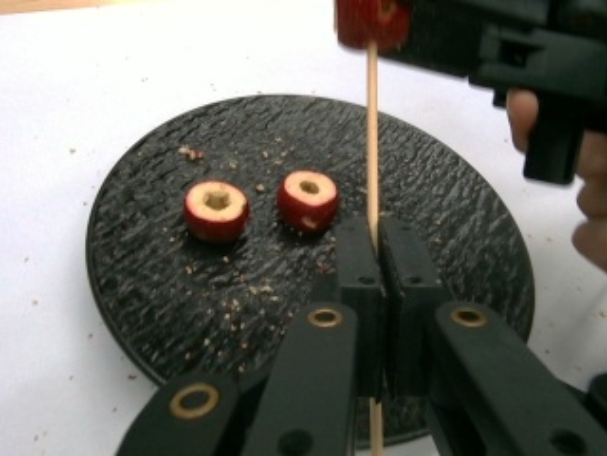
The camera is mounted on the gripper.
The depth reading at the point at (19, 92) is 26.4cm.
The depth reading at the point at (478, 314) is 6.9cm.
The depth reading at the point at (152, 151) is 21.5cm.
